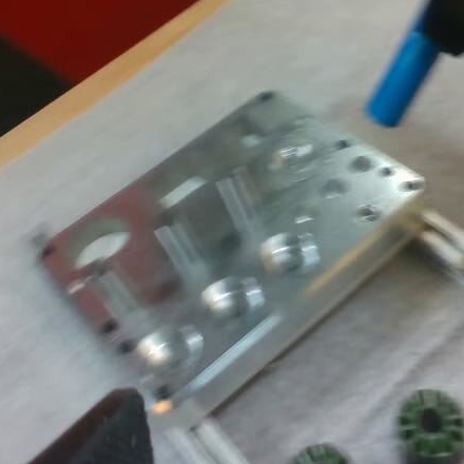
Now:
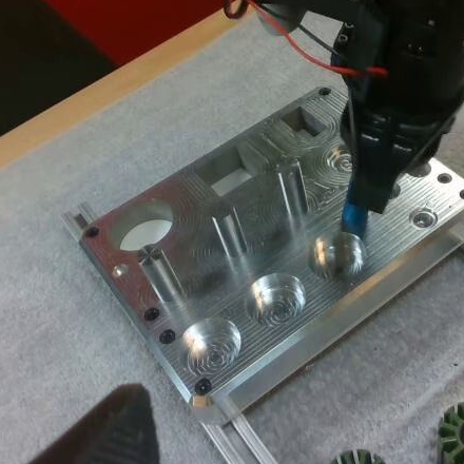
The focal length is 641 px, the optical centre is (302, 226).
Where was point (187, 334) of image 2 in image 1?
[145, 343]
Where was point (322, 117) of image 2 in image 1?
[266, 122]
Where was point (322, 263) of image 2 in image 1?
[275, 263]
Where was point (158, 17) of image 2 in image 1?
[116, 32]
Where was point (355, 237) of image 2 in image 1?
[308, 235]
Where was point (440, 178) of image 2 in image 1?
[384, 172]
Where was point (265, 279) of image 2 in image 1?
[220, 284]
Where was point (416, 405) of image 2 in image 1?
[376, 394]
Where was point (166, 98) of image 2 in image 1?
[121, 113]
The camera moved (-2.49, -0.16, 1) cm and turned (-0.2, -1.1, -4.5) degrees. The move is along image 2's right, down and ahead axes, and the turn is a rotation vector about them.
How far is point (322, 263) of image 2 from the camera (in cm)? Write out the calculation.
Match in image 1: (275, 263)
Lens distortion: small
Corrected for the turn = (275, 263) rotated by (0.2, 1.1, 4.5) degrees = (285, 259)
Shift in x = 285 - 322 = -37 px
Pixels from centre = 285 - 302 = -17 px
Depth = (focal length * move right - pixels from centre * move ahead) / shift = (641 * (-2.49) - (-17) * 1) / (-37) = (-1596.09 - (-17)) / (-37) = -1579.09 / (-37) = 42.7 cm
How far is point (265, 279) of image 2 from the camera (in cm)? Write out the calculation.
Match in image 1: (220, 284)
Lens distortion: small
Corrected for the turn = (220, 284) rotated by (0.2, 1.1, 4.5) degrees = (228, 276)
Shift in x = 228 - 265 = -37 px
Pixels from centre = 228 - 302 = -74 px
Depth = (focal length * move right - pixels from centre * move ahead) / shift = (641 * (-2.49) - (-74) * 1) / (-37) = (-1596.09 - (-74)) / (-37) = -1522.09 / (-37) = 41.1 cm
